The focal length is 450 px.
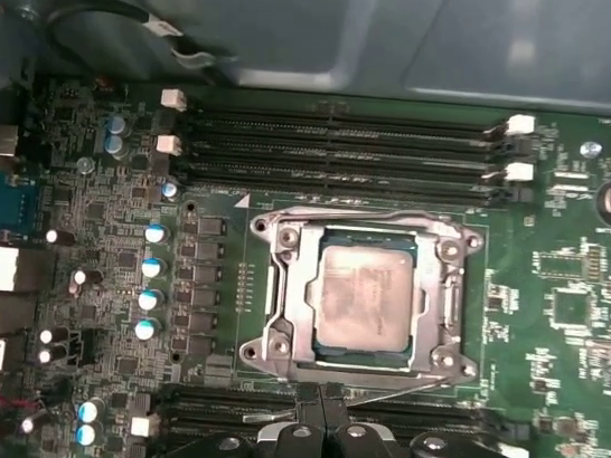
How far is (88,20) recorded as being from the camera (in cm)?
15.6

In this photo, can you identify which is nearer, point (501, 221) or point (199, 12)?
point (199, 12)

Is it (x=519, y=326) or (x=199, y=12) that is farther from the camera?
(x=519, y=326)

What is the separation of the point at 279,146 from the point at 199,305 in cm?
7.8

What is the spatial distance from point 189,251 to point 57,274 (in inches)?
2.35

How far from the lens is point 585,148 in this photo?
0.670 feet

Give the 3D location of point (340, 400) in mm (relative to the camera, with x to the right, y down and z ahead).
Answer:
(11, 54, 139)

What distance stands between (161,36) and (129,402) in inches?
5.97

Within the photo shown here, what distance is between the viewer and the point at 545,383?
19.4cm

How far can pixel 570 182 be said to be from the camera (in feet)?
0.67

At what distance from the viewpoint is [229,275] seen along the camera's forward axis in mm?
194

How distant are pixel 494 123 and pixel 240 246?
4.90 inches

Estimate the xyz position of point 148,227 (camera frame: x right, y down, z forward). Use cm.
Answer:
(-7.0, -0.1, 19.5)

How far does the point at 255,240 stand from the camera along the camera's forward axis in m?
0.20

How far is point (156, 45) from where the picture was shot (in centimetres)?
17.4

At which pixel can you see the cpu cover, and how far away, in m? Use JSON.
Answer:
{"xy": [283, 283], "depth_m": 0.190}

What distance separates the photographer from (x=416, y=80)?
0.19m
